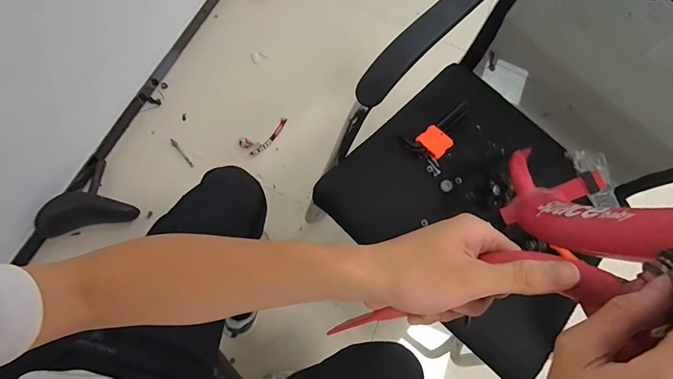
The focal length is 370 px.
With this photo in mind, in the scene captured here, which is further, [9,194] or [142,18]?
[142,18]

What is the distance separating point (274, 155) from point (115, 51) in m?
0.486

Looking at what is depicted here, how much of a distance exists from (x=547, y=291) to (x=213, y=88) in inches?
47.23

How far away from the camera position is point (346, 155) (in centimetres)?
67.7

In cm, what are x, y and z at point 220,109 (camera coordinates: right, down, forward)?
(-37.3, -25.7, 119.4)

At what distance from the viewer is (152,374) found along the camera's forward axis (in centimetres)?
46.2

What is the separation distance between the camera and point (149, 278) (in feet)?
0.903

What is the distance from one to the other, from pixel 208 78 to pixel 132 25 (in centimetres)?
29.2

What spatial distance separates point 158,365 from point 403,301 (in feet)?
1.284

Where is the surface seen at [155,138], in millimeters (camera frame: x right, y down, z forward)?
(-545, -152, 1116)

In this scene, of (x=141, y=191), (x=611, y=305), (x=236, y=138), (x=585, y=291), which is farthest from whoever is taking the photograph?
(x=236, y=138)

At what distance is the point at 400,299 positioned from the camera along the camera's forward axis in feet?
0.759

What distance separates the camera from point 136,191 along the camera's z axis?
104.6 centimetres

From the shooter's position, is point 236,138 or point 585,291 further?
point 236,138

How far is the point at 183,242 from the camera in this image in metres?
0.291

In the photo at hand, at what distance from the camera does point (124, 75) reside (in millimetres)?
998

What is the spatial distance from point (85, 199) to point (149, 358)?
0.677 metres

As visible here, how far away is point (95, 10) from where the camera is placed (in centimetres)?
74.9

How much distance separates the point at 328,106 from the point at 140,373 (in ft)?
2.905

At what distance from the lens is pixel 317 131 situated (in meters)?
1.158

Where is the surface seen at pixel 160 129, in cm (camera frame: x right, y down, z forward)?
(-53.7, -18.2, 113.0)

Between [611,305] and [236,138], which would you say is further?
[236,138]

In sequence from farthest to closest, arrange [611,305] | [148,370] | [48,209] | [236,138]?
[236,138] → [48,209] → [148,370] → [611,305]
